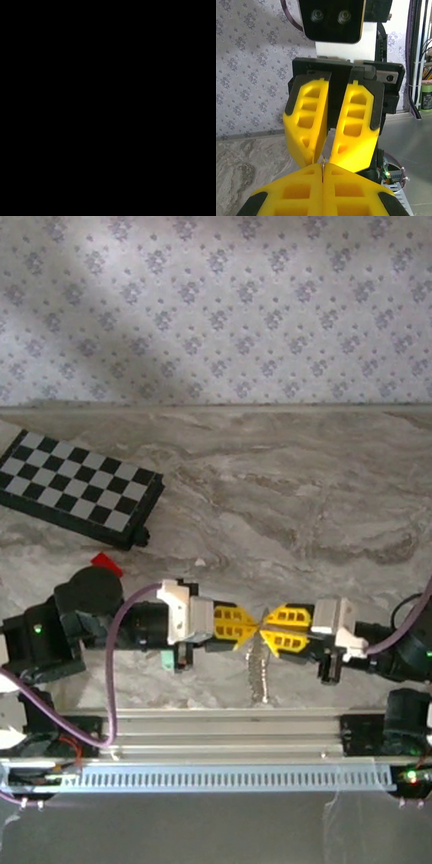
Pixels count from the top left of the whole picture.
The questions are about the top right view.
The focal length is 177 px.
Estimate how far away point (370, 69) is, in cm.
13.6
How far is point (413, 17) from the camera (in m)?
0.545
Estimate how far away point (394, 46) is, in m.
0.623
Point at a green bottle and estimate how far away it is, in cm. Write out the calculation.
Position in the image: (428, 95)
Endpoints: (427, 82), (427, 109)
Apparent size = 109 − 82 = 27 px
Actual size ≈ 10.6 cm
Distance = focal length × actual size ÷ apparent size = 177 × 10.6 ÷ 27 = 69.5 cm
